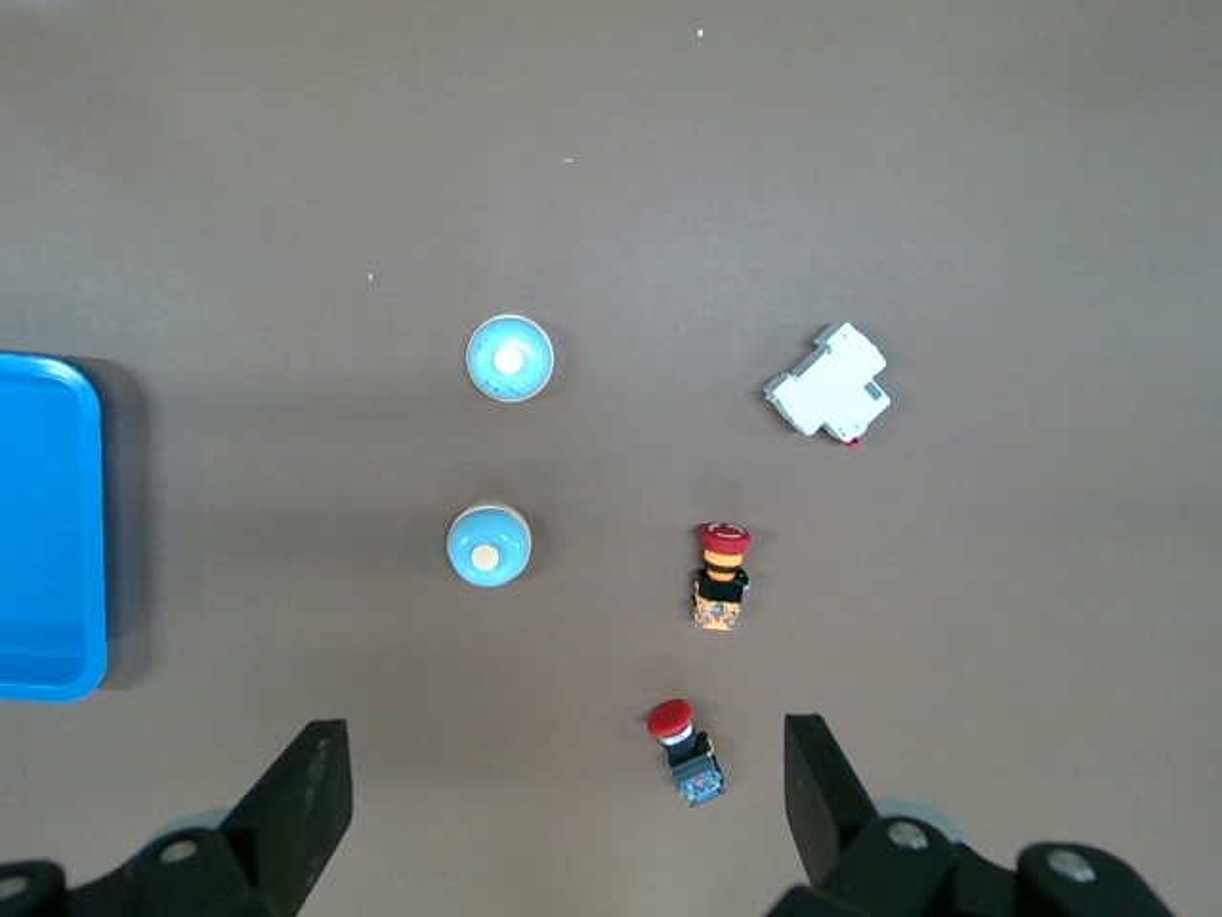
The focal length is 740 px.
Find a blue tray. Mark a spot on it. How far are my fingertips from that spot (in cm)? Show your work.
Where the fingertips would meet: at (566, 730), depth ≈ 16.4 cm
Blue tray: at (52, 583), depth ≈ 57.5 cm
Ahead = object depth - fingertip depth = 57.5 - 16.4 = 41.1 cm
Right of the fingertips ≈ -43.2 cm
Down from the fingertips ≈ 3.6 cm
Total distance = sqrt(ahead^2 + right^2 + down^2) = sqrt(41.1^2 + (-43.2)^2 + 3.6^2) = 59.7 cm
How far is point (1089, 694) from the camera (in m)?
0.611
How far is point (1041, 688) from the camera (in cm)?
60.9
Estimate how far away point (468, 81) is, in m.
0.522
